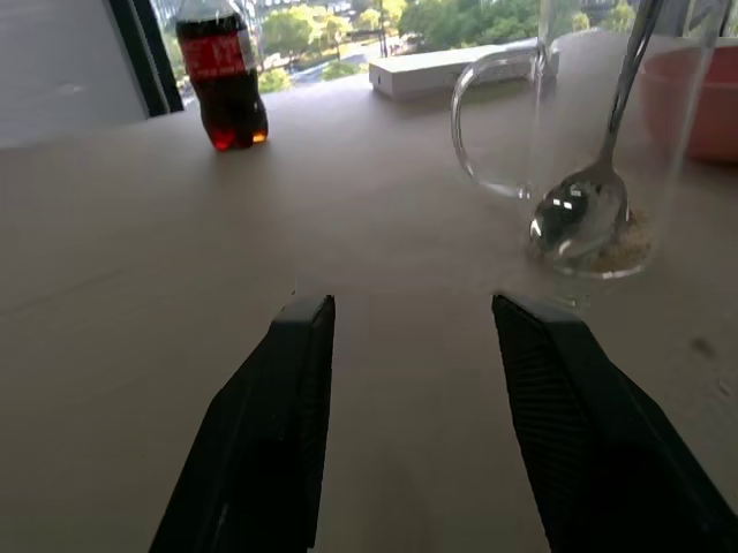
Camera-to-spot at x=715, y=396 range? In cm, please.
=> 13.6 cm.
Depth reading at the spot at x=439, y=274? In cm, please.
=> 20.5 cm.
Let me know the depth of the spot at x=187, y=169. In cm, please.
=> 37.9 cm.
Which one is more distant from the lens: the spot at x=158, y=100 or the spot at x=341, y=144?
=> The spot at x=158, y=100.
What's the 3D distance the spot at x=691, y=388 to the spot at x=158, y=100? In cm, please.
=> 80.1 cm.
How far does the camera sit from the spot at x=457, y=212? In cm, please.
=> 25.4 cm.
